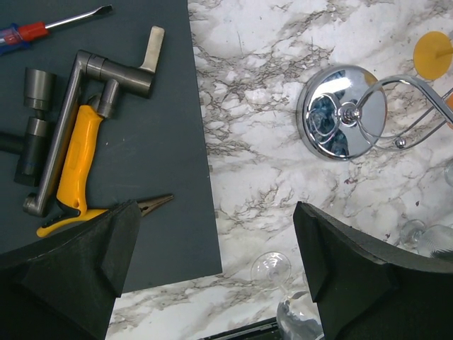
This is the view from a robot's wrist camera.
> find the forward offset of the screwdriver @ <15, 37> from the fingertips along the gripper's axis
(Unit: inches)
8.3 in
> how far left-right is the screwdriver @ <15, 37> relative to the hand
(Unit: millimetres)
left by 215 mm
